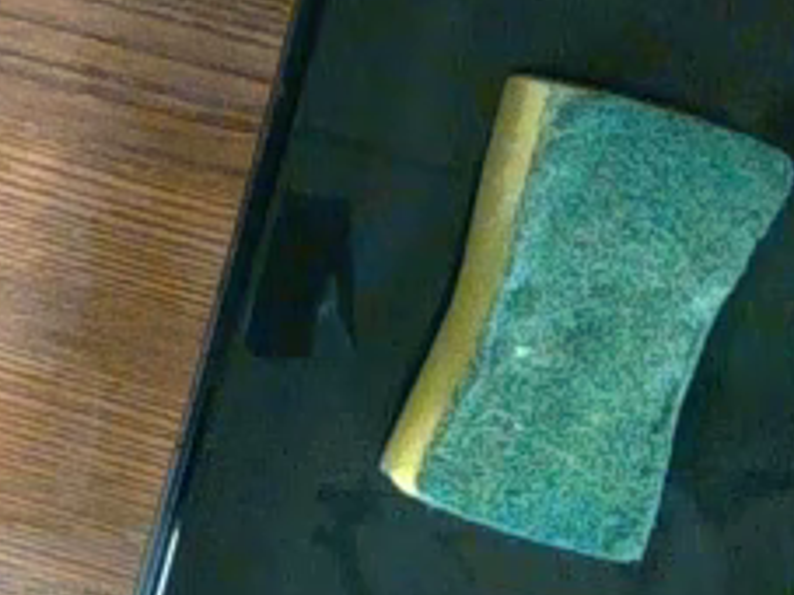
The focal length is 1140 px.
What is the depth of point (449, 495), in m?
0.24
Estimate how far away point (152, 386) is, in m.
0.26
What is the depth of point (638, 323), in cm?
23.2
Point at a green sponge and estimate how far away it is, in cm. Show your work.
Location: (631, 194)
Edges: (515, 534), (658, 110)
Span in the image = sqrt((658 - 515)^2 + (534 - 110)^2) = 447 px
True span ≈ 9.2 cm
Depth = focal length * true span / span in the image = 1140 * 9.2 / 447 = 23.5 cm
